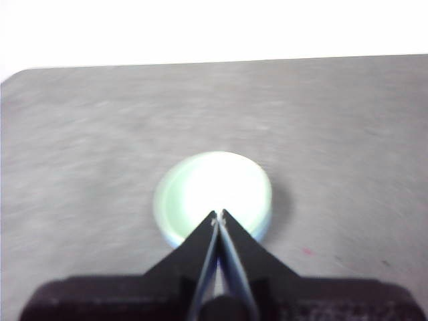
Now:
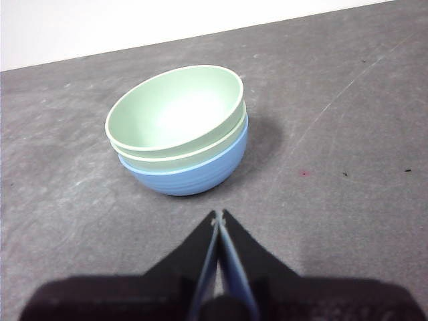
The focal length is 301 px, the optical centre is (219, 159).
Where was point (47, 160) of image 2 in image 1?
[94, 195]
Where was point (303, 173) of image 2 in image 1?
[307, 251]
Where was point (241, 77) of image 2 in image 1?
[260, 128]
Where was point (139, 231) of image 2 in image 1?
hidden
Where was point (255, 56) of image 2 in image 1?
[275, 103]
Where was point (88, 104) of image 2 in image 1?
[124, 133]
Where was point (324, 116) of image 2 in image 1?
[330, 193]
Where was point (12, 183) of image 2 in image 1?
[66, 216]
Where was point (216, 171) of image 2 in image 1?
hidden
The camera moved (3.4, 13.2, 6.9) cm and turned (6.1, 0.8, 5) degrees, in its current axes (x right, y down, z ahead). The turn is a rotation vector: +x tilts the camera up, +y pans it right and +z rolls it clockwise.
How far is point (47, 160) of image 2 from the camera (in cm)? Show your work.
Same point in image 1: (94, 195)
Lens distortion: small
With the camera's turn undone = (94, 195) rotated by (-6.1, -0.8, -5) degrees = (92, 240)
Disparity in y = 240 − 160 = 80 px
Pixels from centre = 240 − 159 = 81 px
Depth = (focal length × move down − pixels from centre × move ahead) ÷ disparity = (301 × 13.2 − 81 × 6.9) ÷ 80 = (3973.2 − 558.9) ÷ 80 = 3414.3 ÷ 80 = 42.7 cm
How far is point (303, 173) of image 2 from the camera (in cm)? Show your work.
Same point in image 1: (307, 251)
Lens distortion: small
With the camera's turn undone = (307, 251) rotated by (-6.1, -0.8, -5) degrees = (315, 279)
Disparity in y = 279 − 173 = 106 px
Pixels from centre = 279 − 159 = 120 px
Depth = (focal length × move down − pixels from centre × move ahead) ÷ disparity = (301 × 13.2 − 120 × 6.9) ÷ 106 = (3973.2 − 828) ÷ 106 = 3145.2 ÷ 106 = 29.7 cm
